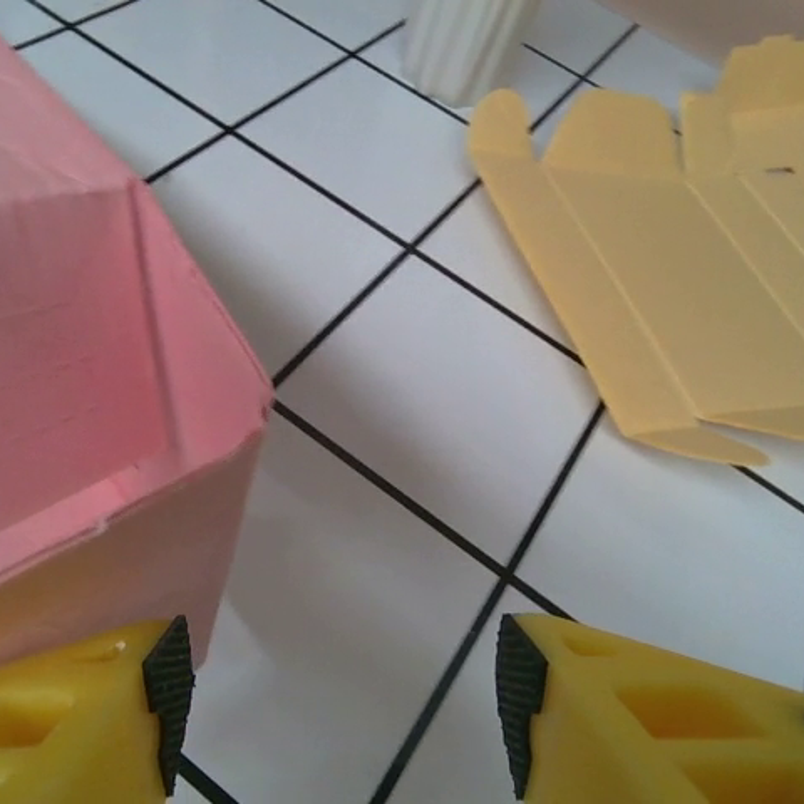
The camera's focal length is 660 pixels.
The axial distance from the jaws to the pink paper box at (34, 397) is 2.5 cm.
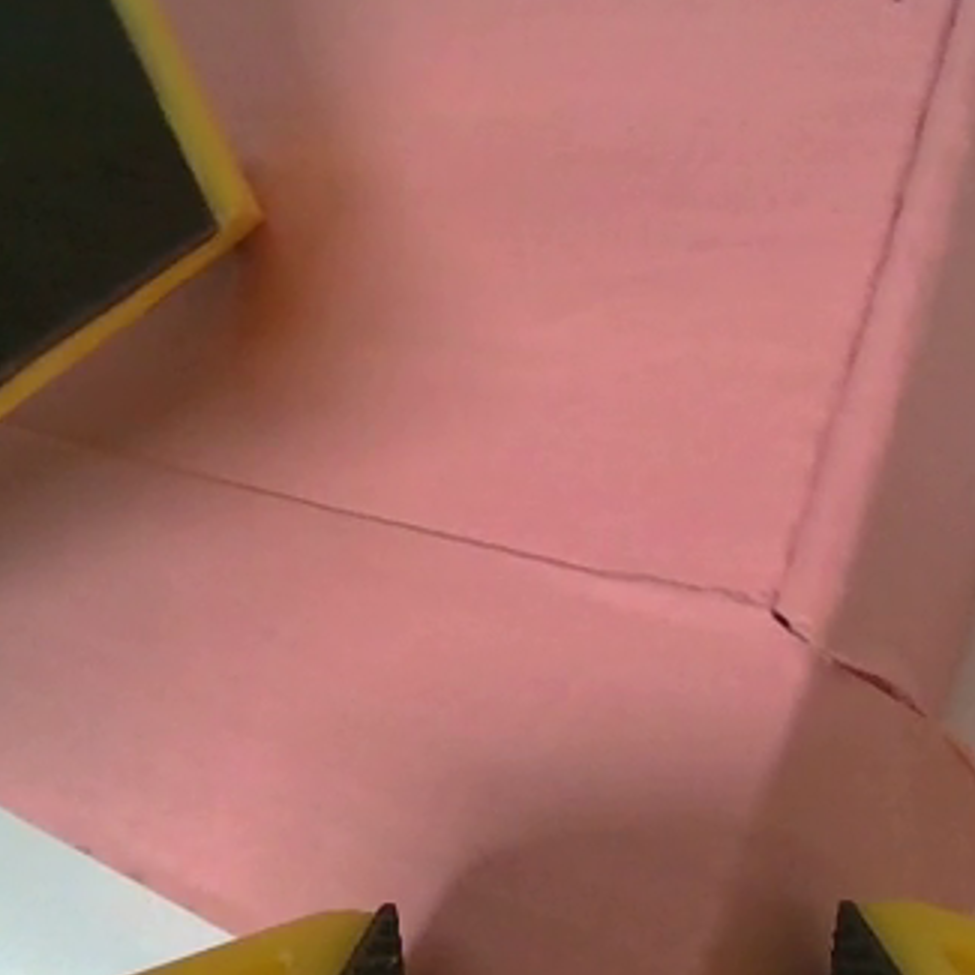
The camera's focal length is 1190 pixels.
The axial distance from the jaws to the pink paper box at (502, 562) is 2.3 cm.
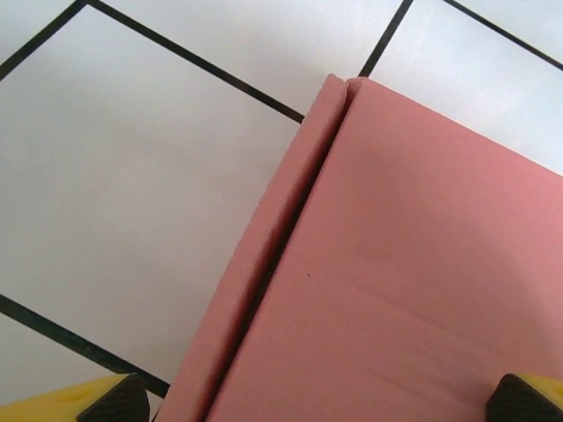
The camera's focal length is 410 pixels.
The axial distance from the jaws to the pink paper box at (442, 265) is 1.2 cm.
